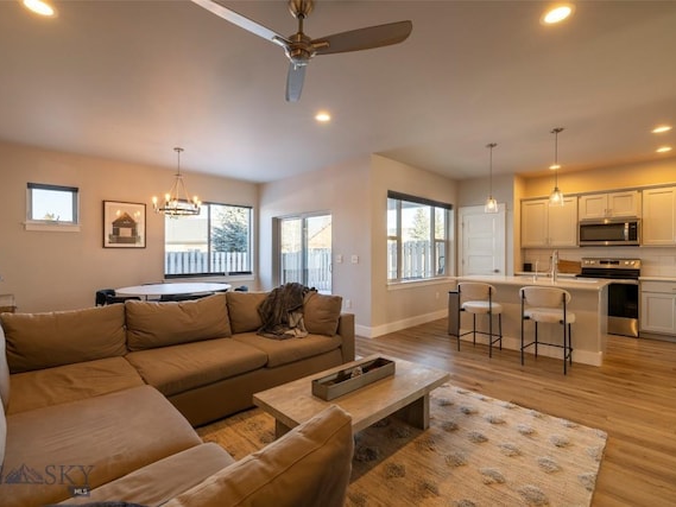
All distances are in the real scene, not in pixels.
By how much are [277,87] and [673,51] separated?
2.95 m

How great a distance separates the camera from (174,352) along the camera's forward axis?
8.47 ft

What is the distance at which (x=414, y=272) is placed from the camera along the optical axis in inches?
236

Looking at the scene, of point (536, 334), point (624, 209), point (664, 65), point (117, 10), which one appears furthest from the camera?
point (624, 209)

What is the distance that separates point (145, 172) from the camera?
5448 millimetres

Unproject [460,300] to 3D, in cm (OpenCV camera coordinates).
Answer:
(170, 66, 472)

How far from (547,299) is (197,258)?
18.2 feet

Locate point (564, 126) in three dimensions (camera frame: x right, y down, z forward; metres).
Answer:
(2.57, -1.44, 3.87)

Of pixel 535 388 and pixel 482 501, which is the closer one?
pixel 482 501

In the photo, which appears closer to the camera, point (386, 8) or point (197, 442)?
point (197, 442)

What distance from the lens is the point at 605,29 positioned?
219cm

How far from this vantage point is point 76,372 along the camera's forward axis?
2148 millimetres

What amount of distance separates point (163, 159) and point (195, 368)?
400 centimetres

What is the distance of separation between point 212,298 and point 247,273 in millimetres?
3870

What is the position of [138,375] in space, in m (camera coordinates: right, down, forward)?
(-1.31, 0.80, 2.16)

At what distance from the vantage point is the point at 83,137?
408 centimetres

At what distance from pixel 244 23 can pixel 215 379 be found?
223cm

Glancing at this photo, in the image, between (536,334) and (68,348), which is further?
(536,334)

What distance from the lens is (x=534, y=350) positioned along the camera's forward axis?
13.6ft

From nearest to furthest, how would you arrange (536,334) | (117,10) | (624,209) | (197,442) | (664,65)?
(197,442) < (117,10) < (664,65) < (536,334) < (624,209)

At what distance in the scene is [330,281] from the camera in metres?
5.59

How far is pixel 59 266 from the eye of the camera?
468cm

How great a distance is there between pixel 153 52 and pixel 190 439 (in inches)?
100
